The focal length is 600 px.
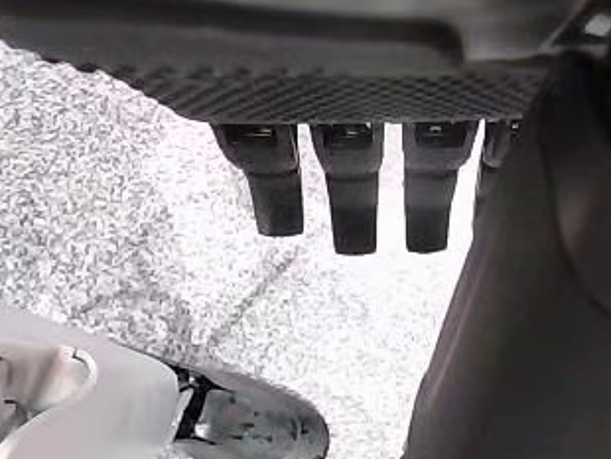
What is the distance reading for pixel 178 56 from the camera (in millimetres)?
64

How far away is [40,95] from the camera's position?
51.8cm

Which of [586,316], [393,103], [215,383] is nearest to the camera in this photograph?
[586,316]

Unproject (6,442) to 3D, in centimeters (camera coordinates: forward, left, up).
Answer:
(14.7, 7.0, -5.1)

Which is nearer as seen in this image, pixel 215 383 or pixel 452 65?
pixel 452 65

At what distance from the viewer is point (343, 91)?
3.47 inches

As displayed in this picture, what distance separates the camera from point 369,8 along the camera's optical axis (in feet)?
0.172

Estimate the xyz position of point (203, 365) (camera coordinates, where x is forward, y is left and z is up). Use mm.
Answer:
(475, 81, -109)

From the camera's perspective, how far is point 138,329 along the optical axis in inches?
18.70

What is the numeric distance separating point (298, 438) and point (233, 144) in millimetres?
366

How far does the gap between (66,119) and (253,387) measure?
0.260 m

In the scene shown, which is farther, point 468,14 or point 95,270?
point 95,270

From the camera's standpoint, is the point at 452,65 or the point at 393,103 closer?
the point at 452,65

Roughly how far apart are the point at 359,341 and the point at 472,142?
38.1cm

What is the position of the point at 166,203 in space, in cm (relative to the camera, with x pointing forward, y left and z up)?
(50.4, 11.1, 1.8)

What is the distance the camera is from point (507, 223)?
5.4 cm

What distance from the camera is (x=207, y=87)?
0.282 feet

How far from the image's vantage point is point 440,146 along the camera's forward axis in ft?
0.450

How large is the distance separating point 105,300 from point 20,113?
163mm

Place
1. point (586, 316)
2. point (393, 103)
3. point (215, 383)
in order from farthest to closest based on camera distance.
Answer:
1. point (215, 383)
2. point (393, 103)
3. point (586, 316)

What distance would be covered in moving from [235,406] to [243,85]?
0.378 metres

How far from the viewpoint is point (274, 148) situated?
0.442 ft

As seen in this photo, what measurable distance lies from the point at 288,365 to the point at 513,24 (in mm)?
454
